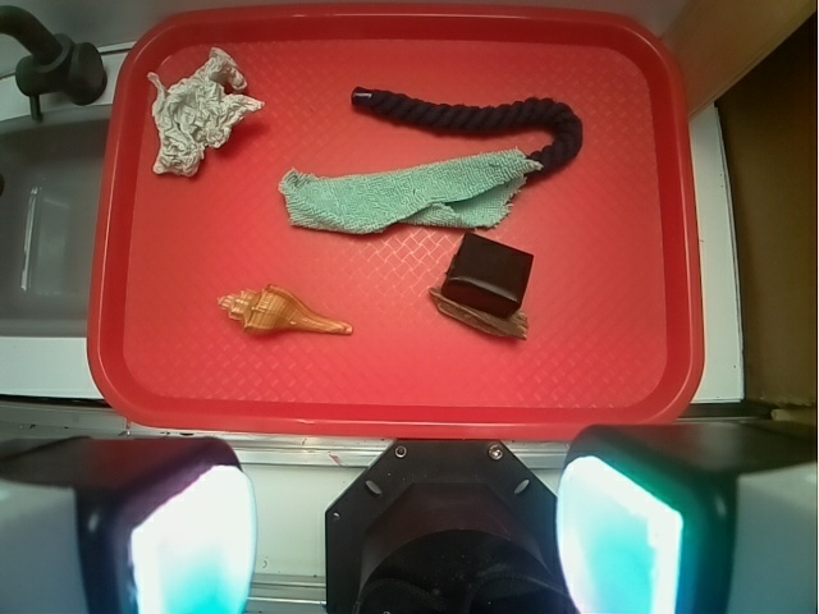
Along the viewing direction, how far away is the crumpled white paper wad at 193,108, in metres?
Approximately 0.280 m.
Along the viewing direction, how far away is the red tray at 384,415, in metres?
Approximately 0.277 m.
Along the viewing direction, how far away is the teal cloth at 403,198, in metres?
Approximately 0.283 m.
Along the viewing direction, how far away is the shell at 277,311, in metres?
Approximately 0.272 m.
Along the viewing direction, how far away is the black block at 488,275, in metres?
Approximately 0.257 m.
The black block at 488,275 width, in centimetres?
Approximately 4.8 cm.
